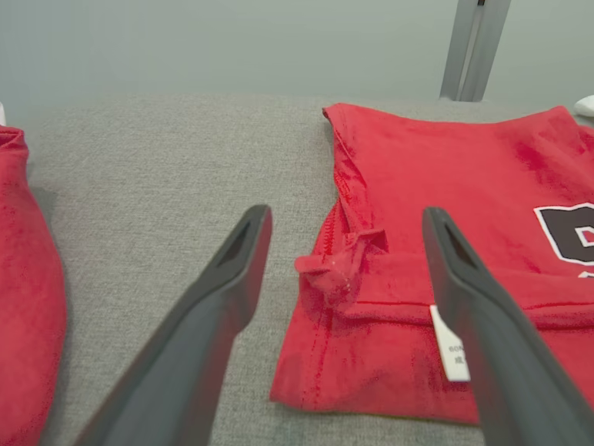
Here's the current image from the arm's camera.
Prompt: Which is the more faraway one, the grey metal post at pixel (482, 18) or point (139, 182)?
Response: grey metal post at pixel (482, 18)

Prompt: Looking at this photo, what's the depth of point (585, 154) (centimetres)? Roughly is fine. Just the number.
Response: 25

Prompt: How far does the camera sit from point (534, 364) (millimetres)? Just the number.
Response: 58

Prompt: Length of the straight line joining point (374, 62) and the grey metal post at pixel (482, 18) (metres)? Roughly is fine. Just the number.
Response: 0.18

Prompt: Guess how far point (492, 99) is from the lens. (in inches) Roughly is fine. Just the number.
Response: 25

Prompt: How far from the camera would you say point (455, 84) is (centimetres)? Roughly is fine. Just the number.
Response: 63

